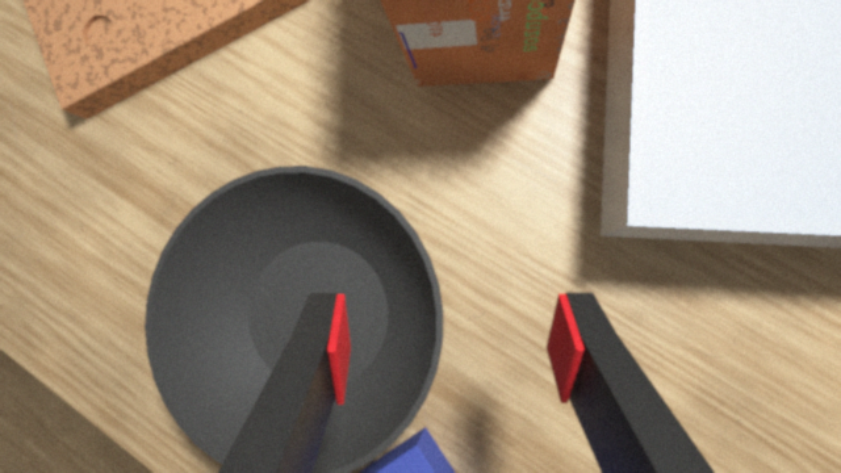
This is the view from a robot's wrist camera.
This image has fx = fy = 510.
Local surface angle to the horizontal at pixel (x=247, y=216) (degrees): 54°
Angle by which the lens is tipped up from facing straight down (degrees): 10°
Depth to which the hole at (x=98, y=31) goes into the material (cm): 0.3 cm
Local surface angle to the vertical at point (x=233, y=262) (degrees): 46°
